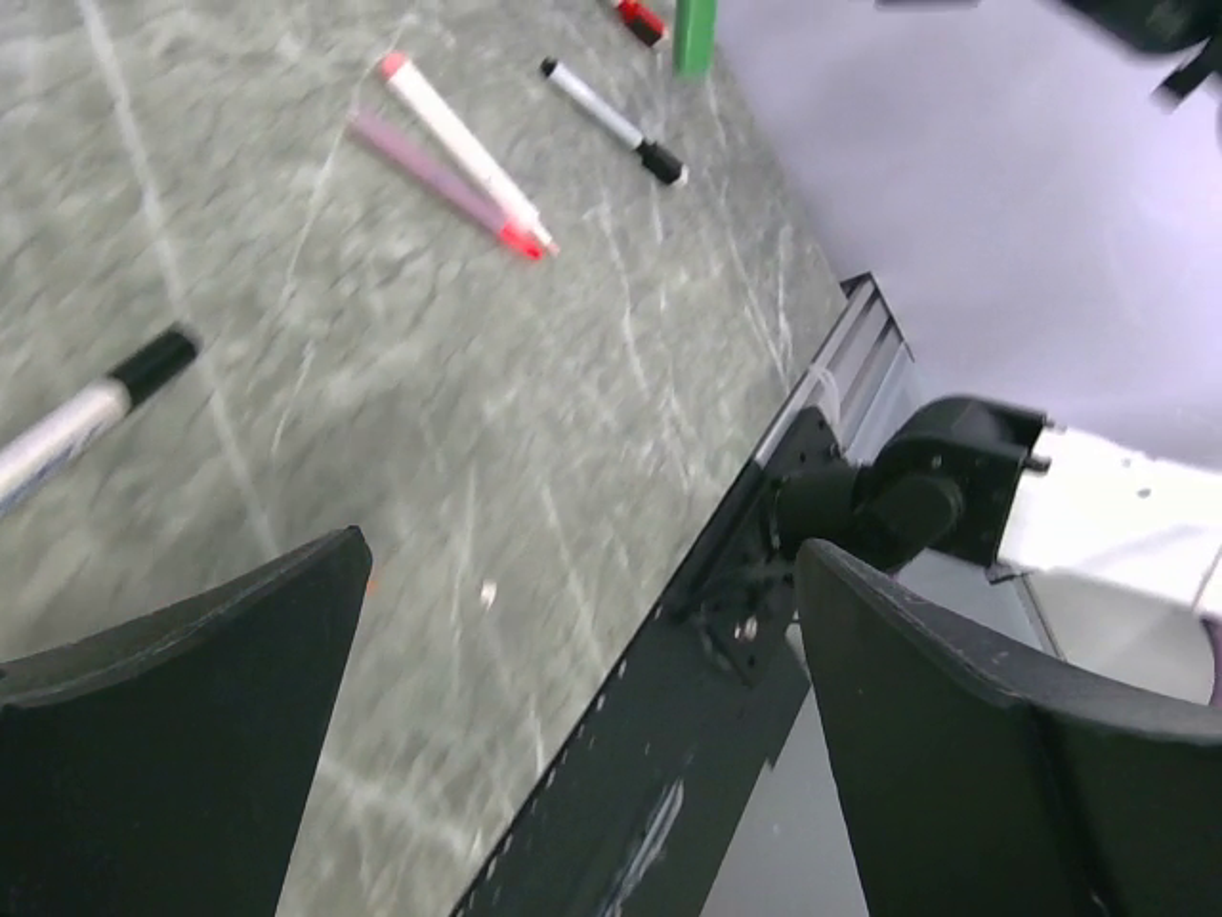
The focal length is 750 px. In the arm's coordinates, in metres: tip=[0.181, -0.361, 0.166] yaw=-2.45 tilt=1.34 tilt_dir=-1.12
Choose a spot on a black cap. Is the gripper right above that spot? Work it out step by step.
Black cap: at (172, 352)
Where the gripper would land: (278, 623)
Offset right in the image ≈ -0.051 m
Offset up in the image ≈ 0.078 m
Image right, in the arm's axes = (cos(yaw), sin(yaw)) = (cos(-2.45), sin(-2.45)) = (-0.770, -0.638)
Image up, in the arm's axes = (-sin(yaw), cos(yaw)) = (0.638, -0.770)
Move = offset right * image right + offset up * image up = -0.051 * (-0.770, -0.638) + 0.078 * (0.638, -0.770) = (0.089, -0.028) m
Target = tip + move = (0.181, -0.361) + (0.089, -0.028) = (0.270, -0.389) m
Length of the move = sqrt(0.089^2 + (-0.028)^2) = 0.093 m
Lined up (within 0.02 m)? 0.093 >= 0.02, so no
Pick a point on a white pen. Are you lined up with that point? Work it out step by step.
White pen: at (401, 75)
Where the gripper would land: (278, 623)
Offset right in the image ≈ 0.006 m
Offset up in the image ≈ 0.234 m
Image right, in the arm's axes = (cos(yaw), sin(yaw)) = (cos(-2.45), sin(-2.45)) = (-0.770, -0.638)
Image up, in the arm's axes = (-sin(yaw), cos(yaw)) = (0.638, -0.770)
Move = offset right * image right + offset up * image up = 0.006 * (-0.770, -0.638) + 0.234 * (0.638, -0.770) = (0.145, -0.184) m
Target = tip + move = (0.181, -0.361) + (0.145, -0.184) = (0.326, -0.545) m
Length of the move = sqrt(0.145^2 + (-0.184)^2) = 0.234 m
Lined up (within 0.02 m)? 0.234 >= 0.02, so no
